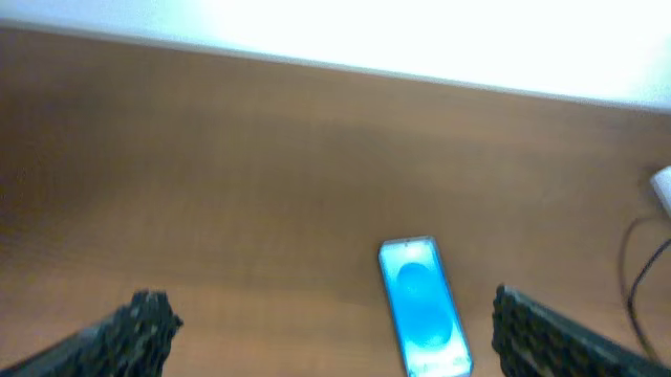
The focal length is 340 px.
Tell the distance of the fingers tips to the slim rectangular blue-screened phone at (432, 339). Round it. Reply in plain English. -> The fingertips are 13 in from the slim rectangular blue-screened phone.
